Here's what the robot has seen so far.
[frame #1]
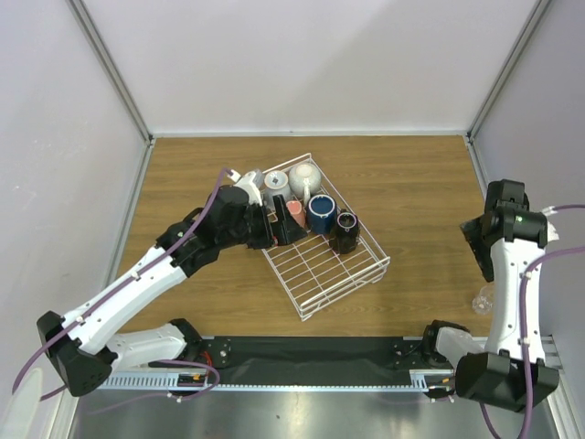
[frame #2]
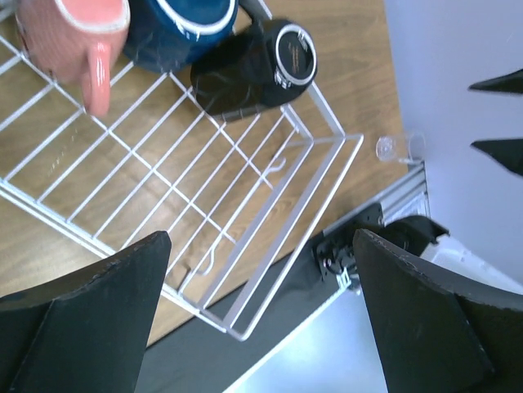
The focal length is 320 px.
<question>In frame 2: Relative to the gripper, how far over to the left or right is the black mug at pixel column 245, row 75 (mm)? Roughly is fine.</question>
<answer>left 12mm</answer>
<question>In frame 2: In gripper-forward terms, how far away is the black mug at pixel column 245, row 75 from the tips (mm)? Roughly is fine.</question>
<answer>171mm</answer>
